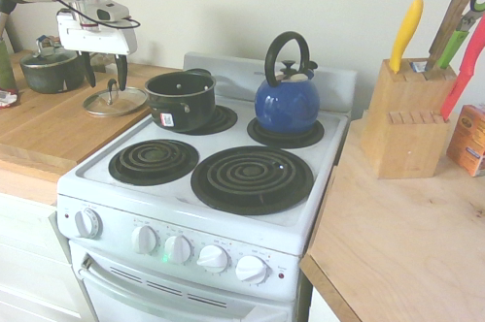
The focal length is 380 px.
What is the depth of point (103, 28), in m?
0.869
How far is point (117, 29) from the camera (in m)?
0.854
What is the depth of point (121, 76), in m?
0.937
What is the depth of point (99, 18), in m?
0.841
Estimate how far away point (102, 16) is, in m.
0.837
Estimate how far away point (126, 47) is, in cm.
87.4
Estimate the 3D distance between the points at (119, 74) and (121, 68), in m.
0.018
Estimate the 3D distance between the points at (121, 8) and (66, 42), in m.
0.178
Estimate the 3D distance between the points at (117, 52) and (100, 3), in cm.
11.0
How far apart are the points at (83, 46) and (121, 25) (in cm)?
13.4
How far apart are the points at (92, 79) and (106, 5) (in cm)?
20.3
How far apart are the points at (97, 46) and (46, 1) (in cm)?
15.0
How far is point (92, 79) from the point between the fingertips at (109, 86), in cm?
4.5
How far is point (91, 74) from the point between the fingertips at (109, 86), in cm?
5.2
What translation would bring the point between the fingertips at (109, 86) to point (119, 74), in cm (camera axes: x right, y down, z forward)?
4.1, -2.1, -4.4
